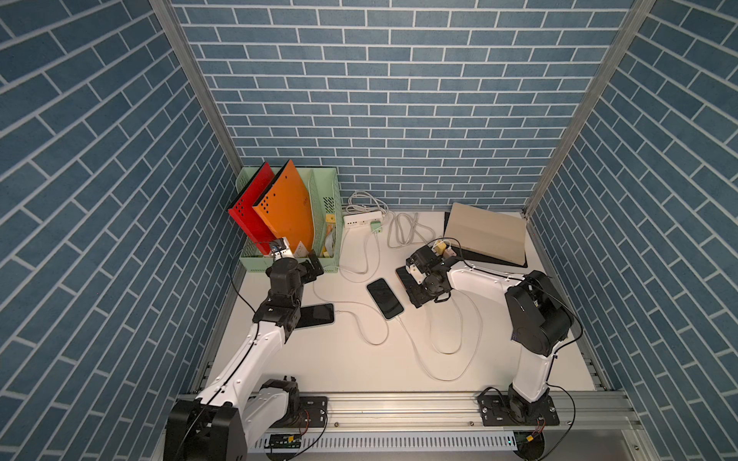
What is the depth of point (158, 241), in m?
0.705
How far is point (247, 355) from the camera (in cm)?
49.6
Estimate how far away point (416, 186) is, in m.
1.172
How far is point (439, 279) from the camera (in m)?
0.705
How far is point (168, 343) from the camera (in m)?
0.741
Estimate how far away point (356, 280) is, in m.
1.009
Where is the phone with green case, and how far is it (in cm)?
(382, 297), 96.7 cm
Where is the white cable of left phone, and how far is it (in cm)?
(362, 303), 96.2 cm
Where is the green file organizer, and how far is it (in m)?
(245, 176), 1.002 m
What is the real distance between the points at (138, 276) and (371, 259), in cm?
67.1
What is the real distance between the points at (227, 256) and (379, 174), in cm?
64.7
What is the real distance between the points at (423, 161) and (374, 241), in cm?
36.0
